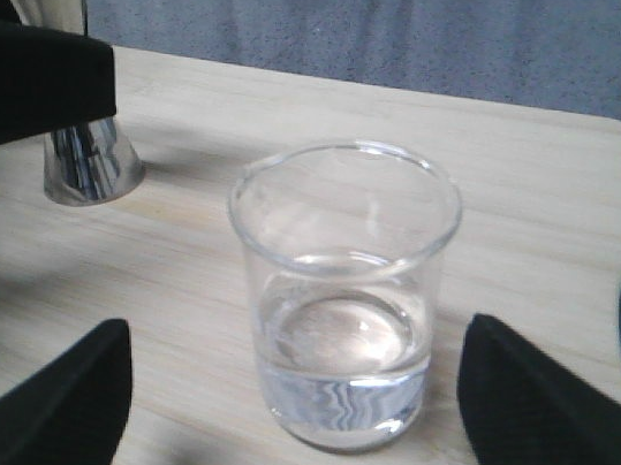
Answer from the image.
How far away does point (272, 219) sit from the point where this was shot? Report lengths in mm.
Seen from the camera, point (272, 219) lies at a depth of 137 millimetres.
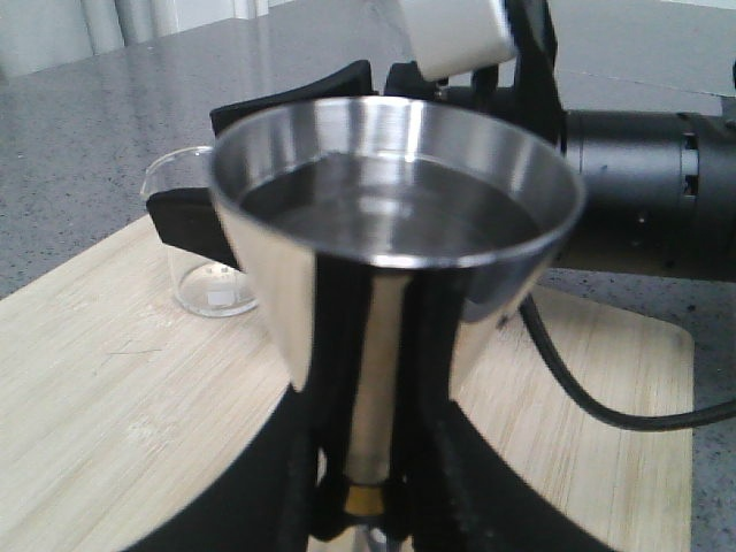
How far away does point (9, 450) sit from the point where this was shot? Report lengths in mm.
Seen from the camera, point (9, 450) lies at a depth of 191 millimetres.
